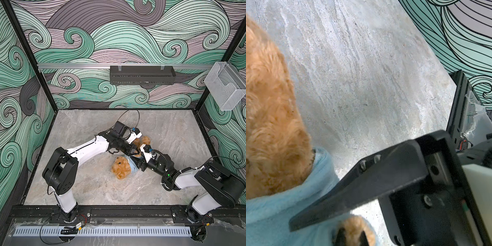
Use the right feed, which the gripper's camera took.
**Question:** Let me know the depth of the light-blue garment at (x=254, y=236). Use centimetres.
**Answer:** roughly 9.8 cm

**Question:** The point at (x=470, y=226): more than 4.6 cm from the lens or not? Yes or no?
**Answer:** yes

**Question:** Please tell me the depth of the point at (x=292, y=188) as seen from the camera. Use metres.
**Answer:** roughly 0.115 m

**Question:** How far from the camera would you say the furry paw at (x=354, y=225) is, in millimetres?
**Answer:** roughly 87 mm

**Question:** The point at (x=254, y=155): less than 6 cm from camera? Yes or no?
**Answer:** no

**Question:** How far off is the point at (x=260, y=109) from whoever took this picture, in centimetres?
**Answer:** roughly 11.4 cm

